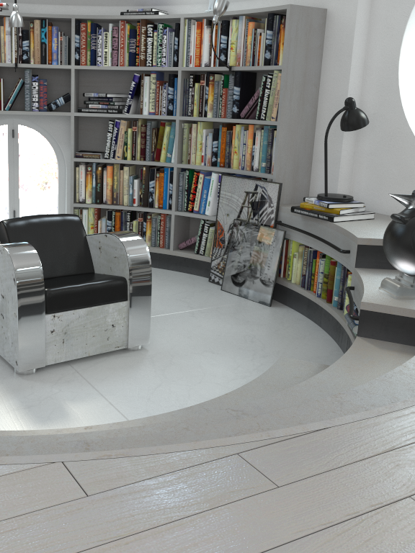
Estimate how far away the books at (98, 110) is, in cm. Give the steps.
Edges: (78, 110), (122, 110)
Physical span ≈ 38.4 cm
Apparent span = 122 − 78 = 44 px
Focal length ≈ 640 px
Distance = focal length × physical span / apparent span = 640 × 38.4 / 44 = 558.5 cm
